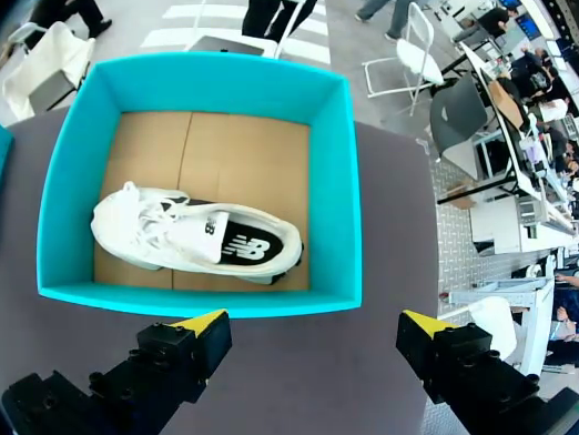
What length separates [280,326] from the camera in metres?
0.33

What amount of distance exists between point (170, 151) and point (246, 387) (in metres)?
0.39

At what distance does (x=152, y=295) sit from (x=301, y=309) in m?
0.17

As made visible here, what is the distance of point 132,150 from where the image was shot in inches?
12.28

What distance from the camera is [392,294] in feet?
1.29

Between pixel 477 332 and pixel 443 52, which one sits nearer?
pixel 477 332

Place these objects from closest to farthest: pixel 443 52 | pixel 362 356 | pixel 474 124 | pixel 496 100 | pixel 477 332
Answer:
pixel 477 332, pixel 362 356, pixel 474 124, pixel 496 100, pixel 443 52

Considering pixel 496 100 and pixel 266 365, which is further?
pixel 496 100

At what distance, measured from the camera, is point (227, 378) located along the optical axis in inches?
11.45

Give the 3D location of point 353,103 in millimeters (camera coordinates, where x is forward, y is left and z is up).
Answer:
(1480, -432, 817)

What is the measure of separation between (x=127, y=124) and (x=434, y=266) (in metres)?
0.68

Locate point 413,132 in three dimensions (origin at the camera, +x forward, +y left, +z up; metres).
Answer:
(1.608, -0.975, 0.704)

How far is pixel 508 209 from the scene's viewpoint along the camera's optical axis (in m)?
1.23

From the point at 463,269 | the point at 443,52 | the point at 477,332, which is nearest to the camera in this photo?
the point at 477,332

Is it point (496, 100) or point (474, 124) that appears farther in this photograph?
point (496, 100)

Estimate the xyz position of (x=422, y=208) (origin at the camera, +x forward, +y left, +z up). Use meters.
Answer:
(0.462, -0.294, 0.024)

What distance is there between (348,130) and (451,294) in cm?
160.2

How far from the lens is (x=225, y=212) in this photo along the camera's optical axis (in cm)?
24.7

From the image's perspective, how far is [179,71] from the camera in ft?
0.82

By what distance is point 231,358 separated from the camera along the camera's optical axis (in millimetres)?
300

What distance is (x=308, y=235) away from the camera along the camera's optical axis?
1.206 ft

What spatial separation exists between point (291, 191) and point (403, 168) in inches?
10.74

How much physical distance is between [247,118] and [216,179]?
0.12 metres
